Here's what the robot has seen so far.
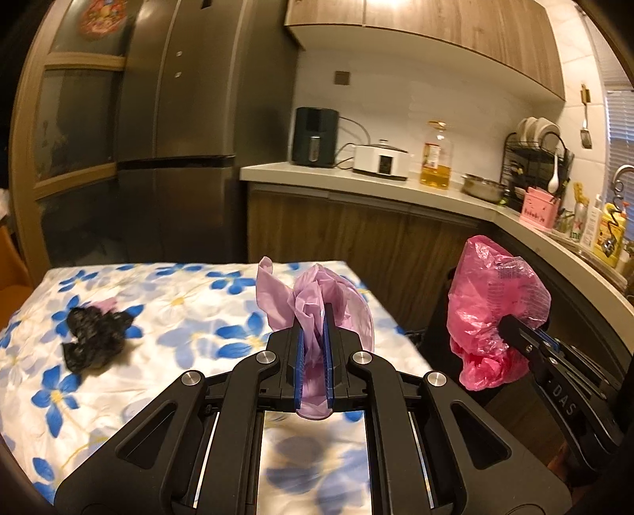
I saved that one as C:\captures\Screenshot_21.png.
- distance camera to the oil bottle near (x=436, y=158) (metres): 0.996
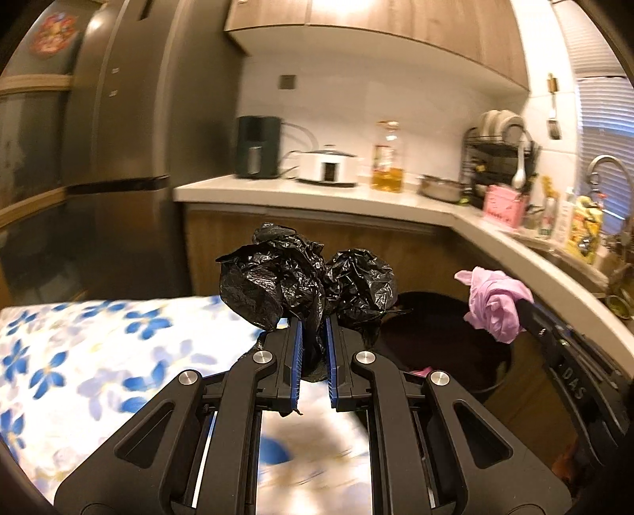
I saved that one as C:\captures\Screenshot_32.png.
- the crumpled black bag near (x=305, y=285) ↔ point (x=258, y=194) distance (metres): 0.700
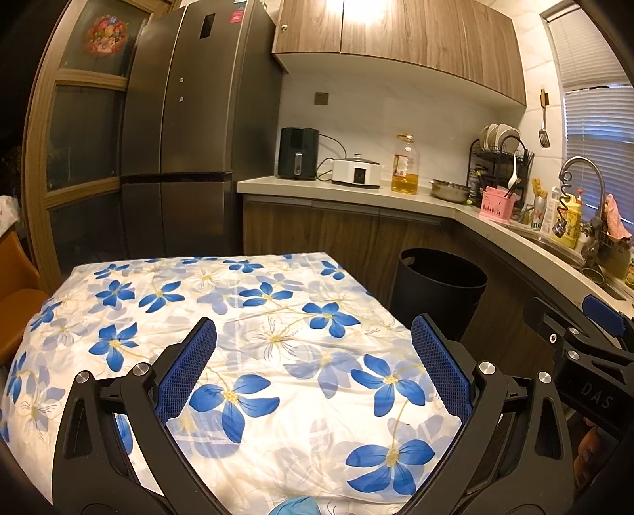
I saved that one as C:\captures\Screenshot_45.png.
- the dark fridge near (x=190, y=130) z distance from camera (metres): 0.841
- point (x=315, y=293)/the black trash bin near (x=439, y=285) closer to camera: black trash bin near (x=439, y=285)
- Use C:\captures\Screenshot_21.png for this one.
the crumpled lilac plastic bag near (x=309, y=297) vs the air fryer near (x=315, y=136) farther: air fryer
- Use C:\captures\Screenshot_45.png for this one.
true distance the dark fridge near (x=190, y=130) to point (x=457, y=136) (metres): 1.589
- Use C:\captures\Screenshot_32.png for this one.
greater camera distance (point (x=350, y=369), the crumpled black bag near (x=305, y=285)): crumpled black bag near (x=305, y=285)
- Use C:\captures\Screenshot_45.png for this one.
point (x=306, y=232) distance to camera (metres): 1.080
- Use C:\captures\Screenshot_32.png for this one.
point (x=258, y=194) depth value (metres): 0.757
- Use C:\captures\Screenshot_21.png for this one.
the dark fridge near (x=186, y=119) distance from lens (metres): 0.698
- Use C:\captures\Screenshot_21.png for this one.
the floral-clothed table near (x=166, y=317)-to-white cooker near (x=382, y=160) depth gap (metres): 0.674
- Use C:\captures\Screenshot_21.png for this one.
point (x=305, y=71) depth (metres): 1.140
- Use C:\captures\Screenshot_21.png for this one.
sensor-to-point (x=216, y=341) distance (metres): 0.280
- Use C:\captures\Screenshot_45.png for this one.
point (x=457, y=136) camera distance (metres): 1.296
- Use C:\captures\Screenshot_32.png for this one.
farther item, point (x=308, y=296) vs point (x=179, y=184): point (x=179, y=184)
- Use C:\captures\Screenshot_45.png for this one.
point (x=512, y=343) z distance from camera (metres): 0.459
